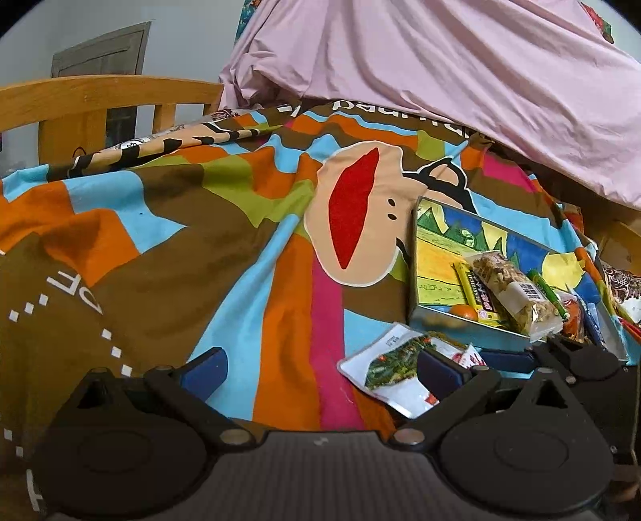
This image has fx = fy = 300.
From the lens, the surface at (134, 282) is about 0.155 m away.
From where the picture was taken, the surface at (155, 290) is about 0.163 m away.
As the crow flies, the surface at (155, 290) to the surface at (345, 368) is 0.137 m.
